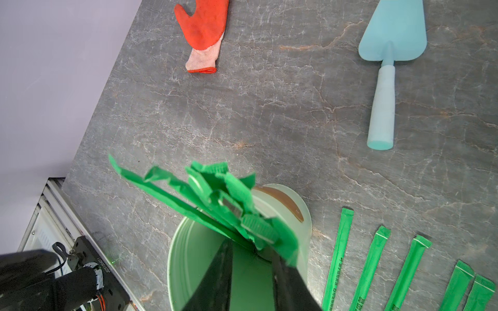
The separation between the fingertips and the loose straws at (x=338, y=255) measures 191 millimetres.
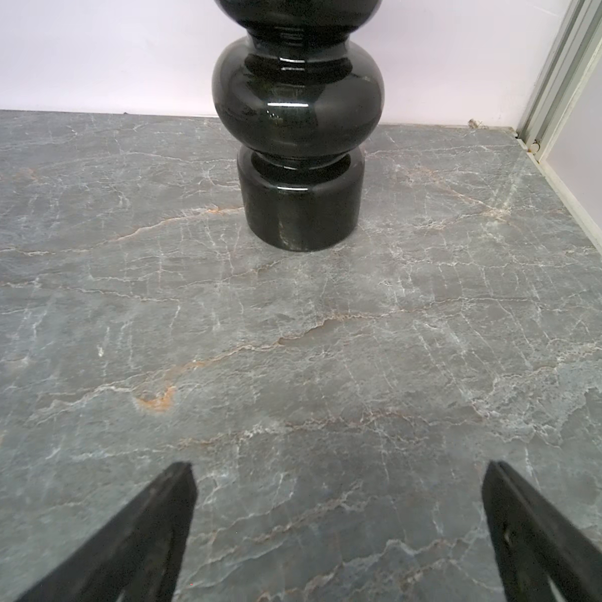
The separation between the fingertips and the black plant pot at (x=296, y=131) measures 158 millimetres.
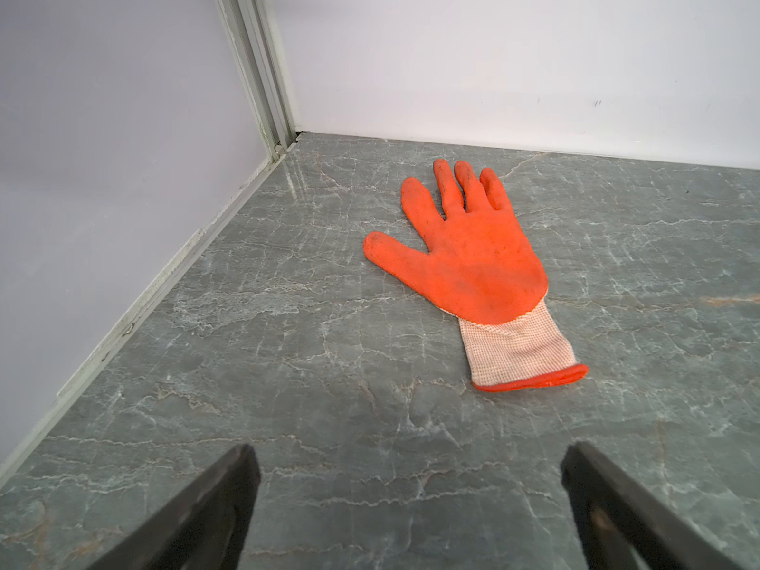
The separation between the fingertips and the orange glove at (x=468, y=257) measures 184 millimetres.
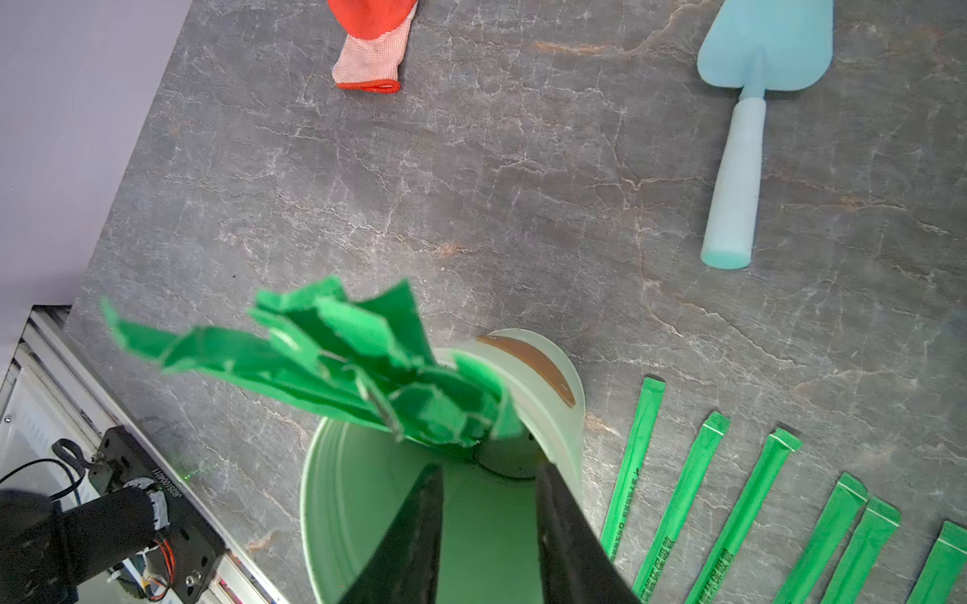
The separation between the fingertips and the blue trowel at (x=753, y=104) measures 266 millimetres.
